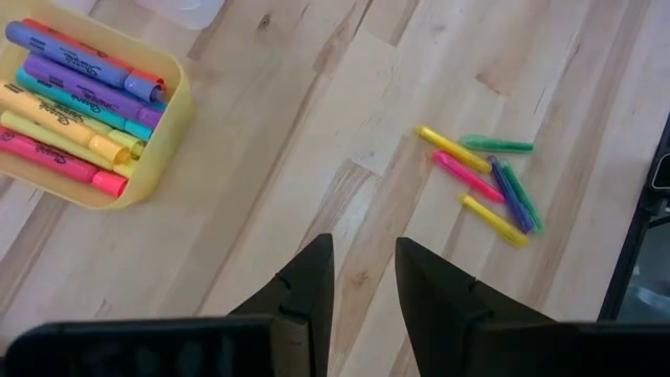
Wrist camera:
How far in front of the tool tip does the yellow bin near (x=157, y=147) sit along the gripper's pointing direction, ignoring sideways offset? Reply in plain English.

The approach depth from the fingertips to the yellow bin near (x=157, y=147) is about 16.2 cm.

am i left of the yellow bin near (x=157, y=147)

Nope

